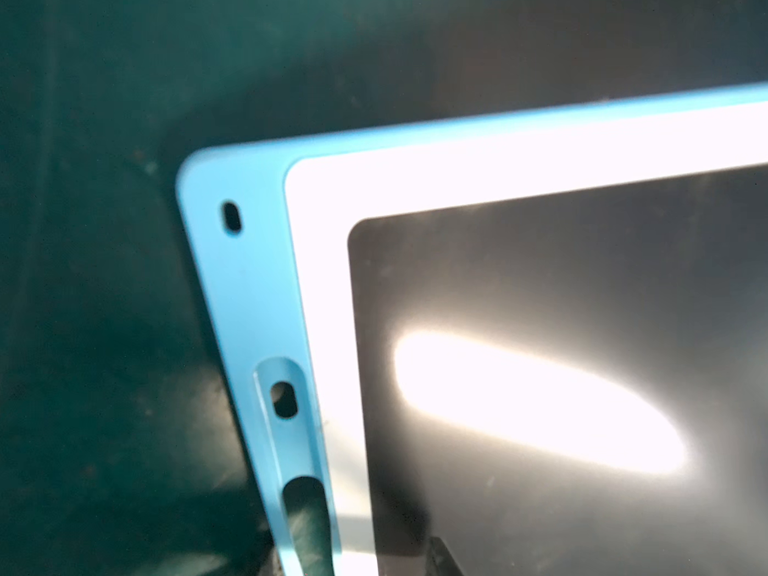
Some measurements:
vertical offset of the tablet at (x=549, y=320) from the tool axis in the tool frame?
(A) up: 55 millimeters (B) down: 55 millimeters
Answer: A
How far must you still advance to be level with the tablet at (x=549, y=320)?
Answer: 6 millimeters.
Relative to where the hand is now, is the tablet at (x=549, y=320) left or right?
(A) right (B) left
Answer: A
